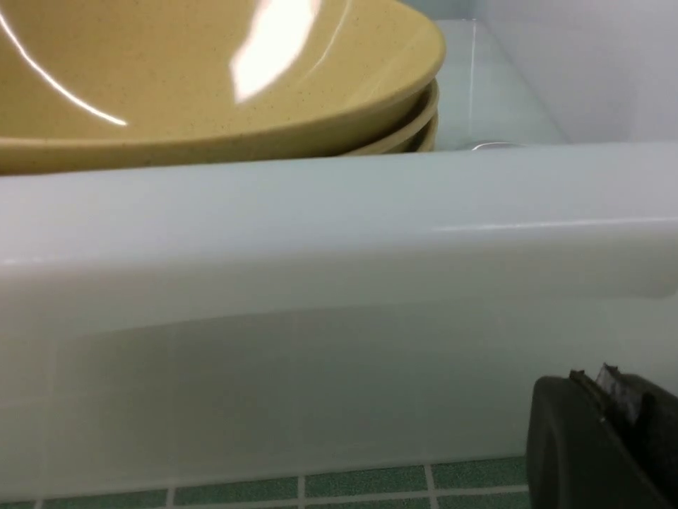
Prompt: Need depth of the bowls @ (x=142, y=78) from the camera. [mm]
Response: The depth is 328 millimeters.

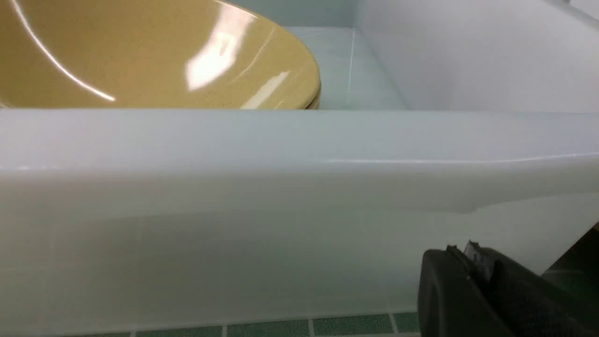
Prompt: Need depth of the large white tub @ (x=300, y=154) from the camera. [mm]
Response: The depth is 122 millimeters.

